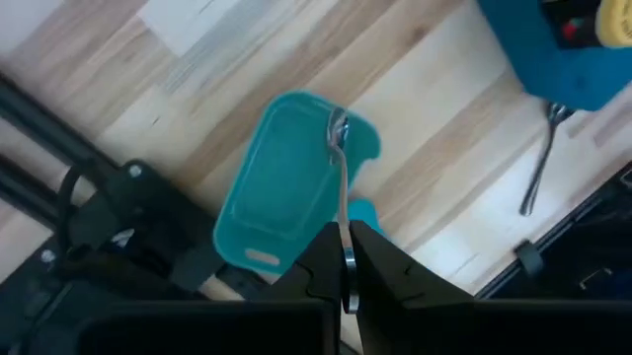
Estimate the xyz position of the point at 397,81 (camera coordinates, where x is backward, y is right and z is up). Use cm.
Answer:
(-31.7, 7.9, 9.9)

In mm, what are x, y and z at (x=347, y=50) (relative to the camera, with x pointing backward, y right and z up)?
(-297, 27, 121)

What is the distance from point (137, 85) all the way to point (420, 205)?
1.009ft

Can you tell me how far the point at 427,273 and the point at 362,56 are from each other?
0.271 m

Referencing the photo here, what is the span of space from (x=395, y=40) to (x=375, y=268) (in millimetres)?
285

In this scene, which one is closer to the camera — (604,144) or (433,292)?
(433,292)

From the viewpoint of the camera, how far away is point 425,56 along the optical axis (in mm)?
316

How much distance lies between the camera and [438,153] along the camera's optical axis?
354 millimetres

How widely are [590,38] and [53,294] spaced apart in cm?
39.8

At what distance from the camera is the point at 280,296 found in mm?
59

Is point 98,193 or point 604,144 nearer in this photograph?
point 98,193

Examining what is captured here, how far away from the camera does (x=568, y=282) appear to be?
1.433 feet

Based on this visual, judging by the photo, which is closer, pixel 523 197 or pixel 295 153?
pixel 295 153

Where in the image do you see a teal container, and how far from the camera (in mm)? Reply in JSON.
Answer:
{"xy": [281, 187], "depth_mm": 265}

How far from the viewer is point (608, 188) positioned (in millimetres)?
427

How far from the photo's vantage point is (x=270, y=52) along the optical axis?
0.282m

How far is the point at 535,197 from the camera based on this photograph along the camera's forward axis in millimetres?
408

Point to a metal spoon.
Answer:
[343,188]

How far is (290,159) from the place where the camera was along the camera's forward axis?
0.260 m
